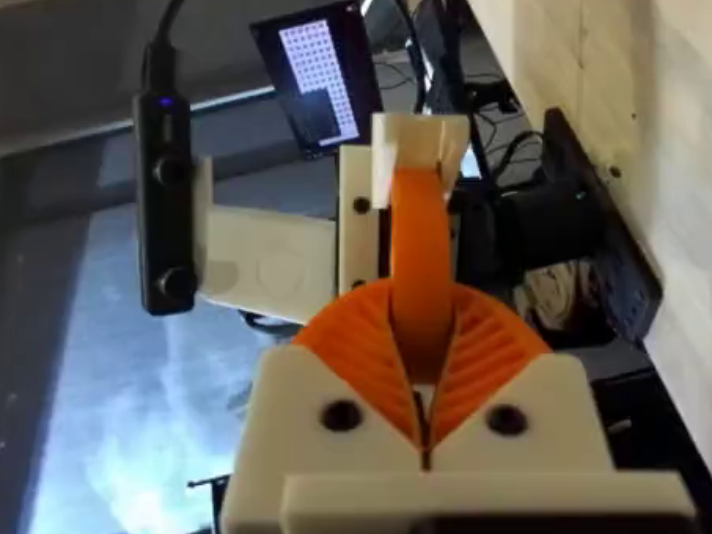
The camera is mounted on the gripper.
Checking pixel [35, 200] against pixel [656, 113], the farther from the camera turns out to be pixel [35, 200].
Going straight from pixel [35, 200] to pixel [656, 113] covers 332.3 cm.
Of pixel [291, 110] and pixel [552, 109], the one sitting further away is pixel [291, 110].
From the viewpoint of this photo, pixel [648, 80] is 31.8 cm away.
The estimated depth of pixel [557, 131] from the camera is 47.5 cm.
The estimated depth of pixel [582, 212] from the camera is 41.7 cm.
